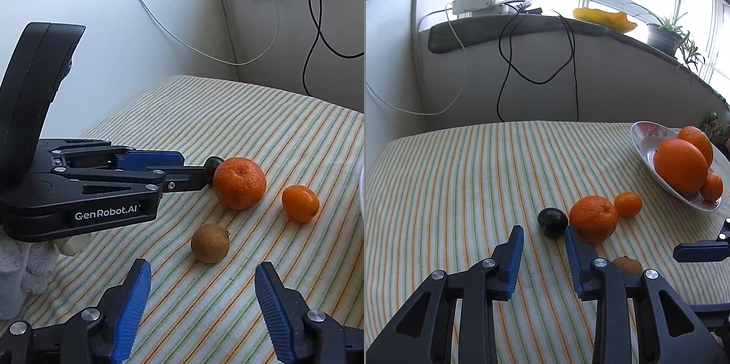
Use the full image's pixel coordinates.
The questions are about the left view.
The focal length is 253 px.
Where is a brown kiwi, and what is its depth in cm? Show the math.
Position in the image: (210, 243)
Edge pixels: (210, 223), (210, 264)
Apparent size = 264 − 223 = 41 px
True size ≈ 2.6 cm
Depth = focal length × true size ÷ apparent size = 253 × 2.6 ÷ 41 = 16.0 cm
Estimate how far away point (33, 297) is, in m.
0.176
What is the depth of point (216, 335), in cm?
13.1
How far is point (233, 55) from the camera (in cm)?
51.9
